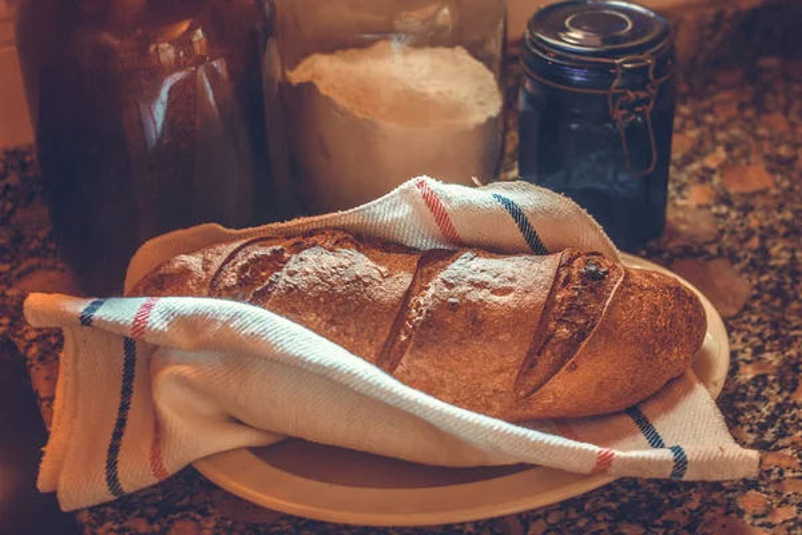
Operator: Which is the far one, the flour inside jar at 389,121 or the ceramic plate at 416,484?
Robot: the flour inside jar
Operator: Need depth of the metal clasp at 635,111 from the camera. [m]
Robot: around 0.91 metres
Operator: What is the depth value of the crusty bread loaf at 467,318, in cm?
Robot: around 77 centimetres
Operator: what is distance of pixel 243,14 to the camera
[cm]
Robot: around 85 centimetres
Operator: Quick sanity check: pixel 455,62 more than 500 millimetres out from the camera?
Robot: yep
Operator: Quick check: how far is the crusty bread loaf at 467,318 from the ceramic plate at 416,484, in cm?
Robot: around 9 centimetres
